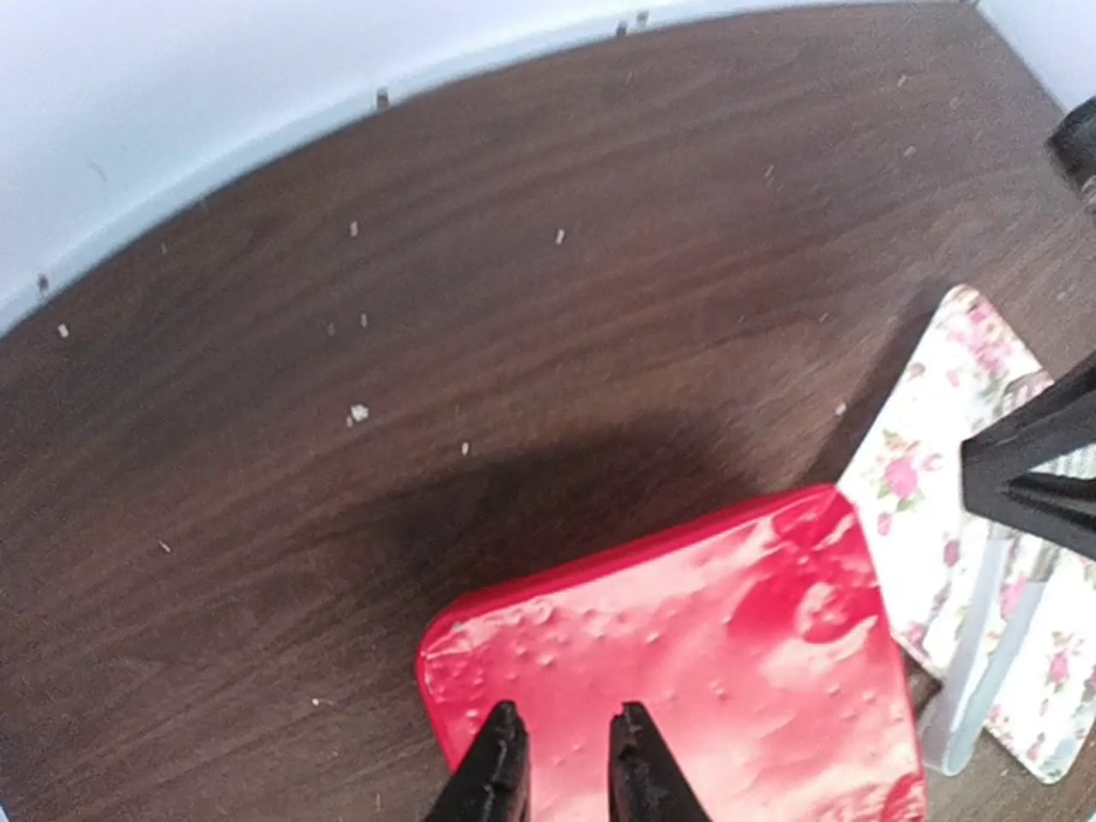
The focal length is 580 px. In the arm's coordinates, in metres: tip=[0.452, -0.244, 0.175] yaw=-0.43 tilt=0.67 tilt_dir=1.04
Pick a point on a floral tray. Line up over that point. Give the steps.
Floral tray: at (899, 480)
Where the gripper would land: (544, 649)
Offset right in the picture ≈ 0.197 m
Offset up in the picture ≈ 0.069 m
Picture right, in the arm's axes = (cos(yaw), sin(yaw)) = (cos(-0.43), sin(-0.43)) = (0.909, -0.417)
Picture up, in the arm's axes = (-sin(yaw), cos(yaw)) = (0.417, 0.909)
Move = offset right × picture right + offset up × picture up = 0.197 × (0.909, -0.417) + 0.069 × (0.417, 0.909) = (0.208, -0.019) m
Goal = tip + move = (0.452, -0.244) + (0.208, -0.019) = (0.660, -0.263) m
Length of the move = √(0.208² + (-0.019)²) = 0.209 m
Lined up before the move (within 0.02 m)? 0.209 ≥ 0.02, so no
